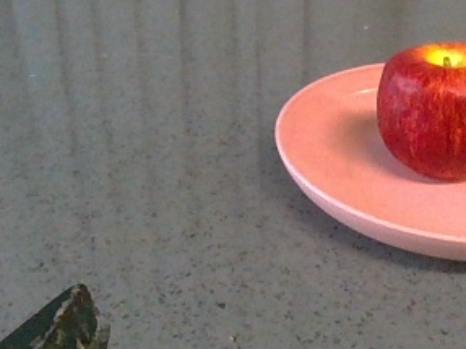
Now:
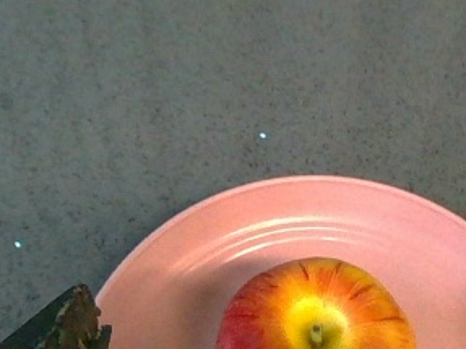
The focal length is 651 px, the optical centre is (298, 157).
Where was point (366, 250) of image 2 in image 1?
out of view
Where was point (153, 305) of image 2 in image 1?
[331, 116]
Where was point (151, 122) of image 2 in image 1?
[324, 68]
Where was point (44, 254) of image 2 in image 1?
[254, 111]
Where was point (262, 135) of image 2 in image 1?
hidden
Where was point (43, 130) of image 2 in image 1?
[250, 68]
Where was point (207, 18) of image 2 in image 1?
[360, 31]
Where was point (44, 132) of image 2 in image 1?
[251, 68]
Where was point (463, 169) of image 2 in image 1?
out of view
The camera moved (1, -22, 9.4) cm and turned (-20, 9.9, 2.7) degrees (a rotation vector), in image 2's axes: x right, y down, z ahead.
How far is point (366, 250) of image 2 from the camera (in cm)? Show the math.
Same point in image 1: out of view, so can't triangulate
Depth by eye ≈ 30.0 cm
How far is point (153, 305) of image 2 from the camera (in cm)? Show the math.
Same point in image 1: (331, 116)
Lens distortion: small
Corrected for the turn = (331, 116) rotated by (20, -9.9, -2.7) degrees = (207, -128)
Disparity in y = -128 - 305 = -433 px
Pixels from centre = -128 - 157 = -285 px
Depth = (focal length * move down - pixels from centre * move ahead) / disparity = (651 * (-22) - (-285) * 9.4) / (-433) = (-14322 - (-2679)) / (-433) = -11643 / (-433) = 26.9 cm
